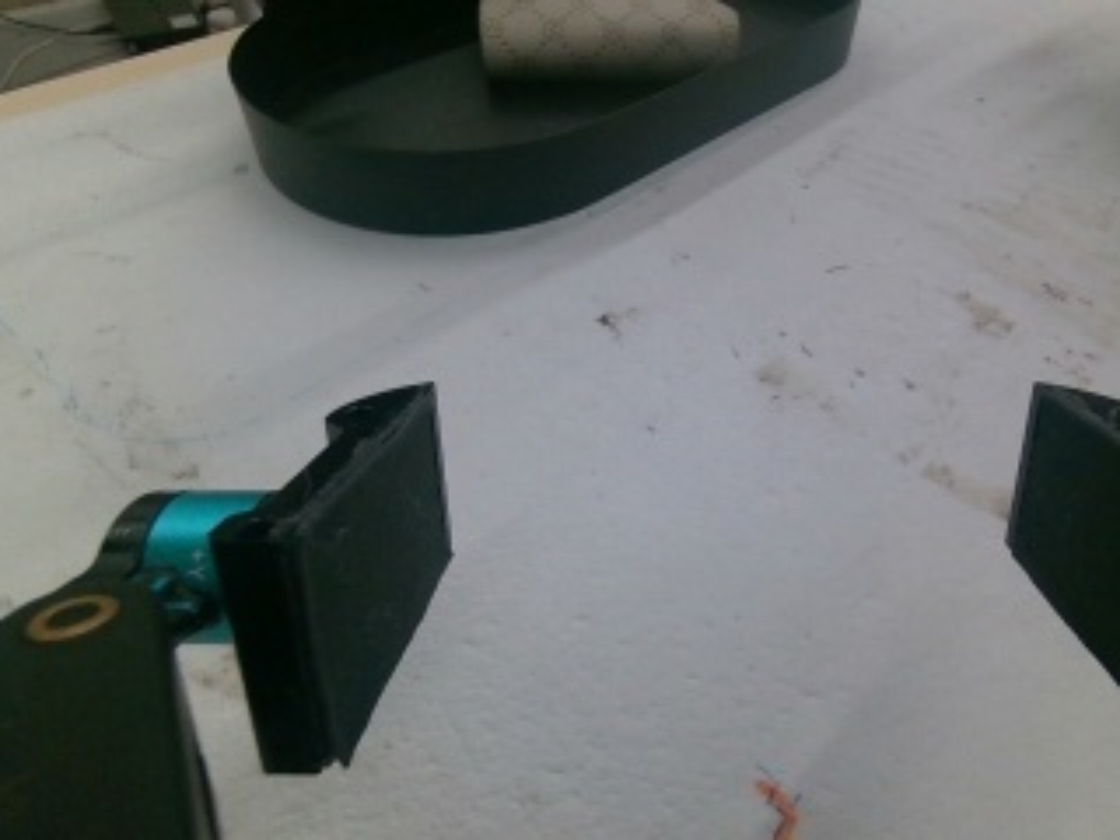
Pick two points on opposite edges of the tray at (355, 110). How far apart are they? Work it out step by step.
Real size: about 18.5 cm
Edges: (246, 117), (750, 117)
Size in pixels = 750 - 246 = 504 px
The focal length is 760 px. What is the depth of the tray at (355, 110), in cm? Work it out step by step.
Distance = focal length * real size / size in pixels = 760 * 18.5 / 504 = 27.9 cm
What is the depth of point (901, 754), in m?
0.145
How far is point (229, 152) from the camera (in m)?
0.281
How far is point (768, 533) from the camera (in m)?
0.178
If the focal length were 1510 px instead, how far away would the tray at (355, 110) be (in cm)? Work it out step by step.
Distance = focal length * real size / size in pixels = 1510 * 18.5 / 504 = 55.4 cm
